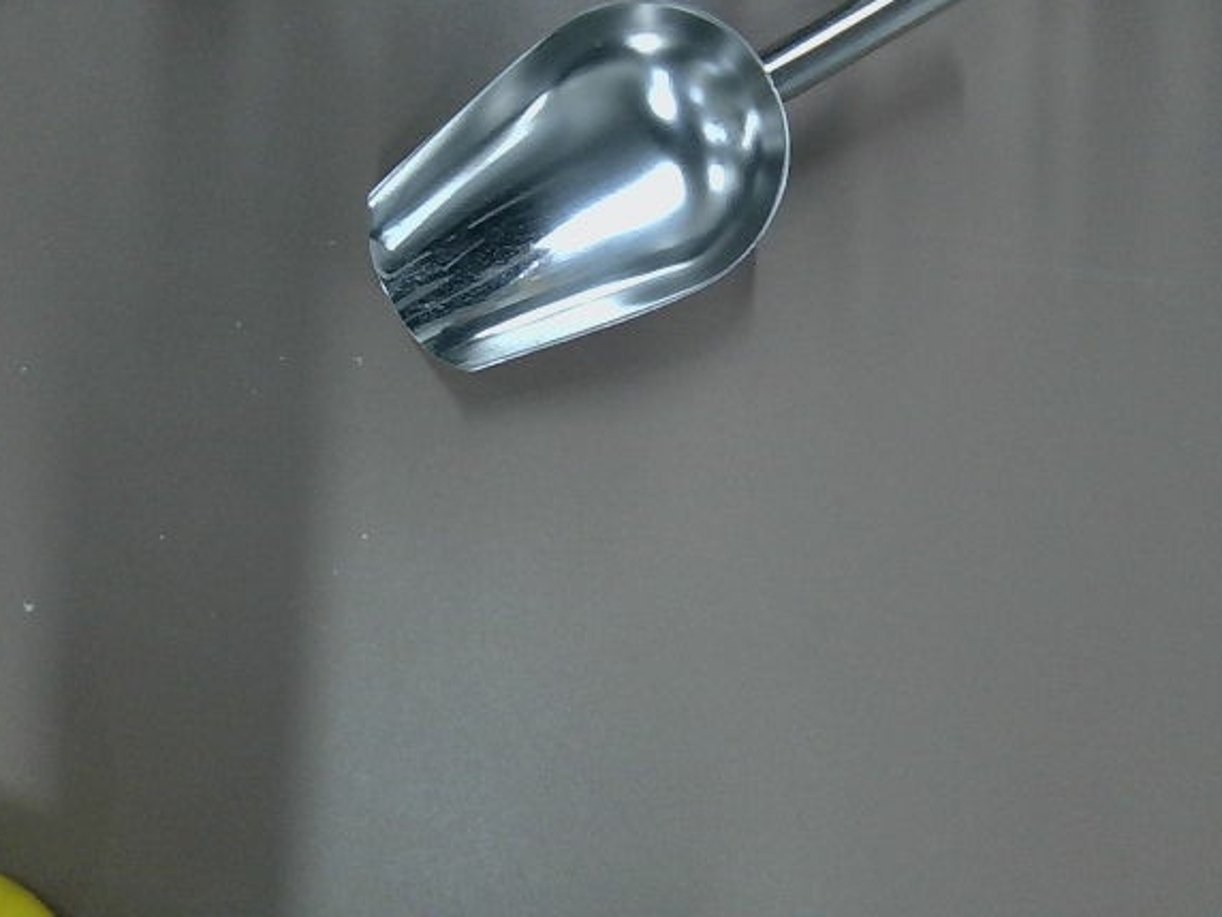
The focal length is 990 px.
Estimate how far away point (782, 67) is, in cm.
32.8
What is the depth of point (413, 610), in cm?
35.7
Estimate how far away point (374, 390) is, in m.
0.35
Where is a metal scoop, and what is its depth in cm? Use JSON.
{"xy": [588, 180], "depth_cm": 33.0}
